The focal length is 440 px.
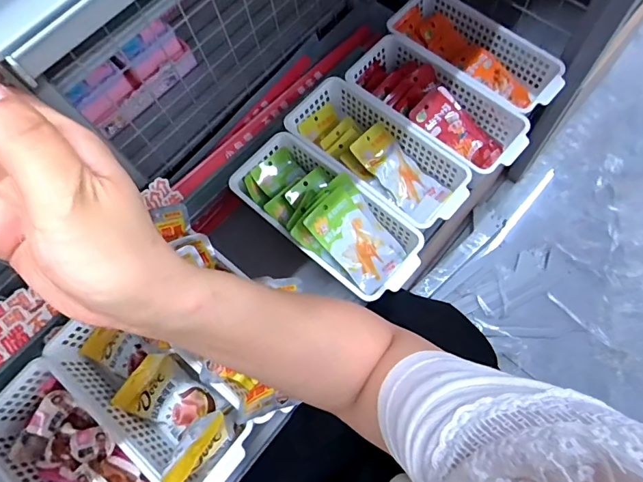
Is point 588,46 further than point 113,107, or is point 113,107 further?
point 113,107

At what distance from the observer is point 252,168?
0.702 meters

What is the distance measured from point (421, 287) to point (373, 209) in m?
0.341

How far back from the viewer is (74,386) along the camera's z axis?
0.604 meters

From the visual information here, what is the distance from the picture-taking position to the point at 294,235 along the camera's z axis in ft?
2.078

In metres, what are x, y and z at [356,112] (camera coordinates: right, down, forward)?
(0.061, -0.220, 0.758)

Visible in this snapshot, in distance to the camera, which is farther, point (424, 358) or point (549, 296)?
point (549, 296)

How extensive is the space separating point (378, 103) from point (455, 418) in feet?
1.884

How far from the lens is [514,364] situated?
35.78 inches

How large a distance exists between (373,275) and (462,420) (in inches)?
16.73

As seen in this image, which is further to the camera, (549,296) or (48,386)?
(549,296)

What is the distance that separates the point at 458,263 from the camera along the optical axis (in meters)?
0.947

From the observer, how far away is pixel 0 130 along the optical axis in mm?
165

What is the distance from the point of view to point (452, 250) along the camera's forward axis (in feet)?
3.184

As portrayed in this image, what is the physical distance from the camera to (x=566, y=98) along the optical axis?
2.582 ft

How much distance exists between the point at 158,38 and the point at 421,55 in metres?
0.458

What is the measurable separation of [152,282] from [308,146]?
0.531 m

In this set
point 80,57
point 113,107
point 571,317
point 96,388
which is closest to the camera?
point 80,57

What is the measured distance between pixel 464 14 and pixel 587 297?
0.647 metres

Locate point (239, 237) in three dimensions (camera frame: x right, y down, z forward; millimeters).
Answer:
(-149, -6, 829)

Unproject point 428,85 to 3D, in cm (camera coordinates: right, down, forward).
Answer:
(18.7, -26.9, 75.6)

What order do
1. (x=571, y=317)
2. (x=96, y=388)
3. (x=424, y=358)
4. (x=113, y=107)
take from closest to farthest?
(x=424, y=358) → (x=96, y=388) → (x=113, y=107) → (x=571, y=317)

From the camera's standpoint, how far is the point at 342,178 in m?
0.653
